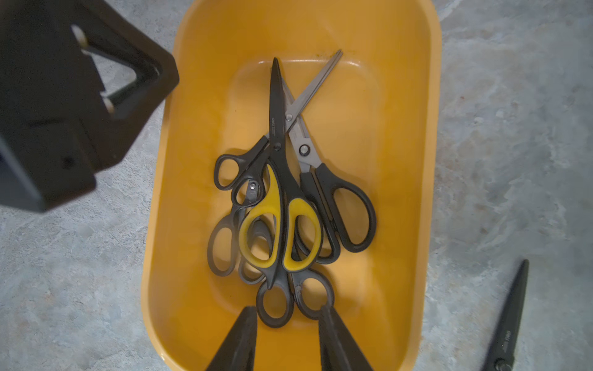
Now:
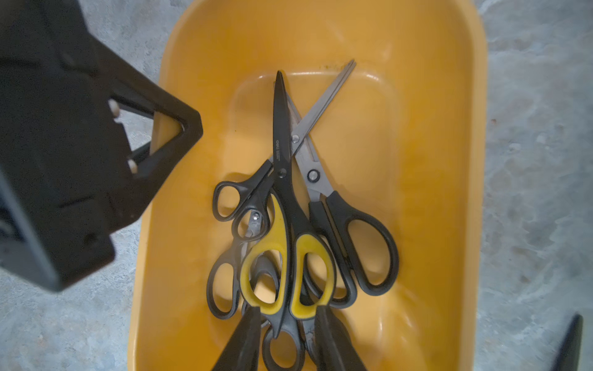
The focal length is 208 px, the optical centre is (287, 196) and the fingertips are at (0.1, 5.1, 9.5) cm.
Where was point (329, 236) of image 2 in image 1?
[317, 202]
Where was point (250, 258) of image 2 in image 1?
[248, 221]
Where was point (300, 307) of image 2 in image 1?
[291, 262]
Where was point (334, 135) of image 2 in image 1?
[323, 116]
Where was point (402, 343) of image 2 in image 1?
[377, 293]
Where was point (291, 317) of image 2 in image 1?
[283, 271]
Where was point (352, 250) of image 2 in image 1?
[337, 214]
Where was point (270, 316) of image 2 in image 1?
[265, 269]
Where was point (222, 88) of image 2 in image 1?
[225, 71]
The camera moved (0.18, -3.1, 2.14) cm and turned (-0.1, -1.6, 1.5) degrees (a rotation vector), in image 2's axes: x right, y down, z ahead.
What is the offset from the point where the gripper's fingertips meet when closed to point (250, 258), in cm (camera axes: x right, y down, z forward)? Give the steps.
In image 1: (248, 221)
Lens distortion: small, but non-square pixels can throw off triangulation
Depth by eye ≈ 15.8 cm
Right of the camera ≈ -2.8 cm
Down from the camera ≈ 4.4 cm
From the fingertips = (right, down, depth) - fingertips = (-2.8, 4.4, 15.8) - (0.1, 5.1, 9.5) = (-2.9, -0.7, 6.3) cm
Between the fingers? no
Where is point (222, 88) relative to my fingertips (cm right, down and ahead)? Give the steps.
In image 1: (225, 71)
Lens distortion: small, but non-square pixels can throw off triangulation
Depth by eye ≈ 16.2 cm
Right of the camera ≈ -5.1 cm
Down from the camera ≈ -7.8 cm
From the fingertips = (right, down, depth) - fingertips = (-5.1, -7.8, 16.2) - (0.1, 5.1, 9.5) = (-5.2, -12.9, 6.7) cm
Between the fingers? no
